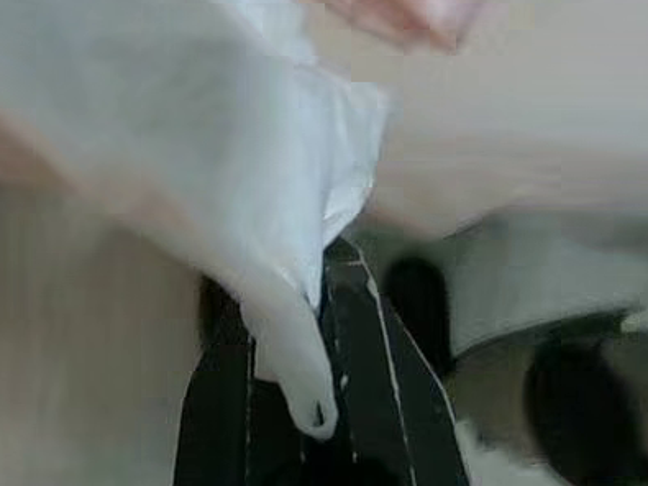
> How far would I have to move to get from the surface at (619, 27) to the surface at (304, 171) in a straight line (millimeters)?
Looks like 189 mm.
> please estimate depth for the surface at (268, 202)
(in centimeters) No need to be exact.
About 8 cm from the camera.
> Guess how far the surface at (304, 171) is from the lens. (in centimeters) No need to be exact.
About 8 cm from the camera.
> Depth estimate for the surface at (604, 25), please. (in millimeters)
That's 224 mm.
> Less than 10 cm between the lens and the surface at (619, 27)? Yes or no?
No.
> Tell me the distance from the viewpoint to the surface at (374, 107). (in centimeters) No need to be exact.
10 cm, roughly.
